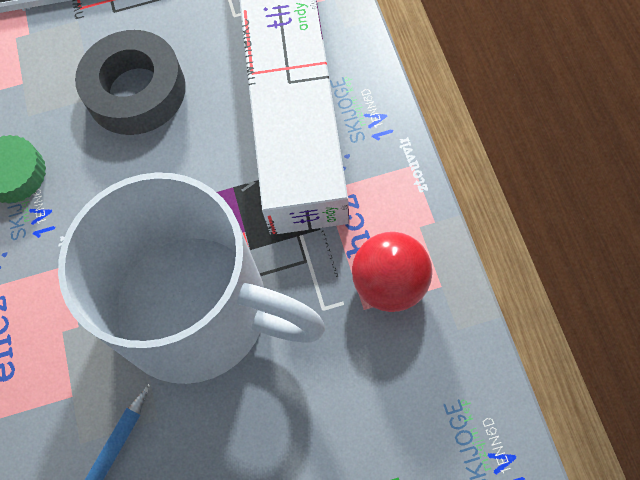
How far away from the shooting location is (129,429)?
36.2 centimetres

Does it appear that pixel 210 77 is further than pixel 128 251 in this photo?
Yes

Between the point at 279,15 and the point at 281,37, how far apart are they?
1.5cm

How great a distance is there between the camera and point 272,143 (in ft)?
1.263

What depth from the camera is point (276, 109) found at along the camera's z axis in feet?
1.288

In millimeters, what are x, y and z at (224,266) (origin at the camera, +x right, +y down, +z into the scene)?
(-50, 14, 393)

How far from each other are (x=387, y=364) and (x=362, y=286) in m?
0.044

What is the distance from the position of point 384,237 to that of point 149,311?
0.422ft

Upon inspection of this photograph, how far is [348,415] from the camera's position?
36.4 centimetres

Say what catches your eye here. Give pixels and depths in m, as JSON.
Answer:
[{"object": "ball", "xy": [392, 271], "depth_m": 0.349}]

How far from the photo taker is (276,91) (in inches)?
15.62

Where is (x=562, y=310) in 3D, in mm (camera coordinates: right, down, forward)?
(408, 119, 1249)

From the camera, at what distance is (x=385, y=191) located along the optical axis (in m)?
0.408

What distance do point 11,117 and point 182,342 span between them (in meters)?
0.216

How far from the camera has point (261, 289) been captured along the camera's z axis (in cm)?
32.0

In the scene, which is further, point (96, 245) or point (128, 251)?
point (128, 251)

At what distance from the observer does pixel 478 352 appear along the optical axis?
0.371 meters

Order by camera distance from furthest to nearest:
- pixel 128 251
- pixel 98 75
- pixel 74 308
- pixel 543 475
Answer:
pixel 98 75 → pixel 128 251 → pixel 543 475 → pixel 74 308
